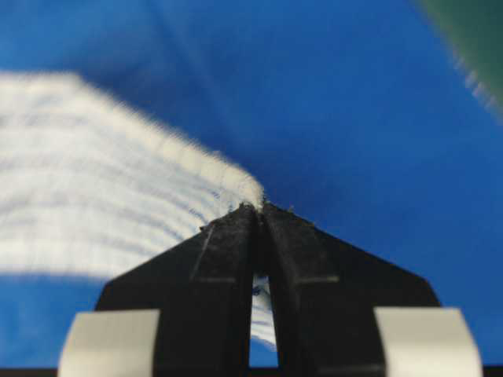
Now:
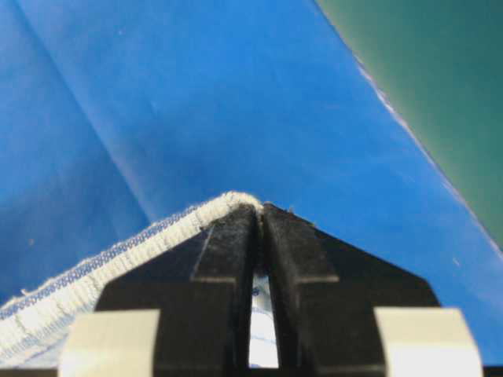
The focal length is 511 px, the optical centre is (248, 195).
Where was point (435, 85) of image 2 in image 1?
out of view
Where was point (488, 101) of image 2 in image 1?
out of view
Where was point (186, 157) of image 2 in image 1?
[288, 134]
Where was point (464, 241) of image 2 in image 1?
out of view
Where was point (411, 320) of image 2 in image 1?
on the gripper
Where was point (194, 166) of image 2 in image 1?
[295, 142]
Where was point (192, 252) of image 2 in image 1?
on the gripper
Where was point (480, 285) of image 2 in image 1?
out of view
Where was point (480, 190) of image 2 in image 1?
out of view
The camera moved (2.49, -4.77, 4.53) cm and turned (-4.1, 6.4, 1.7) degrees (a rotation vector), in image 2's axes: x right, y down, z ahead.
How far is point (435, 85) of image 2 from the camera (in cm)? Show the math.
Same point in image 1: out of view, so can't triangulate
Depth: about 34.7 cm
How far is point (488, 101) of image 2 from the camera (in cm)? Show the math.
Same point in image 1: out of view, so can't triangulate
Depth: about 34.5 cm
